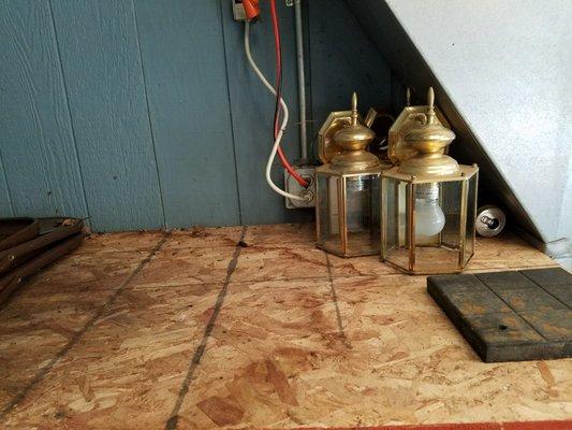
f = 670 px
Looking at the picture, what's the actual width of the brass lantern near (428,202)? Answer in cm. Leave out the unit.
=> 18.7
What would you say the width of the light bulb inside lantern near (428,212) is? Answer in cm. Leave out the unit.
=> 5.7
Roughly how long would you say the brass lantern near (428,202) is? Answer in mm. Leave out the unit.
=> 366
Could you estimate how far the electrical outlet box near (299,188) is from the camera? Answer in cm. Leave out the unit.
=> 163.1
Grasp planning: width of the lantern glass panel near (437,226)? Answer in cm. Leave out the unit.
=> 9.9
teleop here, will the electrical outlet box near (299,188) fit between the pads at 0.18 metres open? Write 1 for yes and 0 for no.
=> 1
